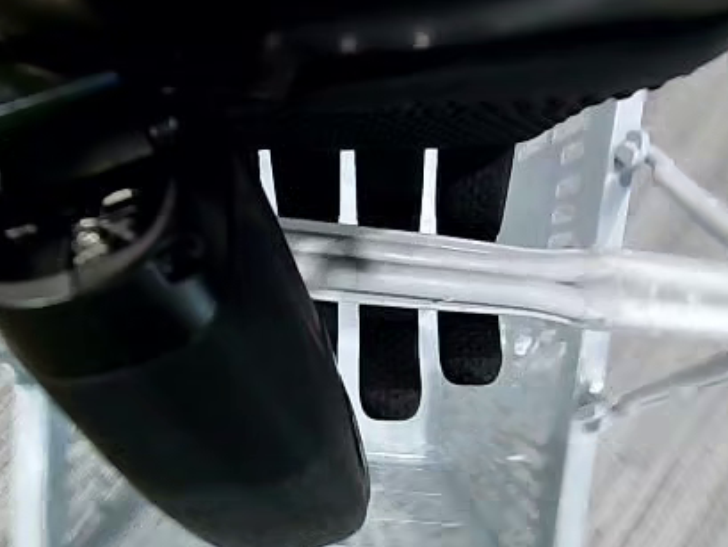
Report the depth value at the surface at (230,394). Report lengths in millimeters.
65 millimeters
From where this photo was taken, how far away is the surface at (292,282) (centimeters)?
7.1 centimeters
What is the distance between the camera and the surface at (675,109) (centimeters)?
69.3 centimeters
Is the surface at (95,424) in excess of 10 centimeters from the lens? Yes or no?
No
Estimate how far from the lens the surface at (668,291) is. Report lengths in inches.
5.5 inches
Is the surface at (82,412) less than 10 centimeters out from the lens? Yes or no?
Yes
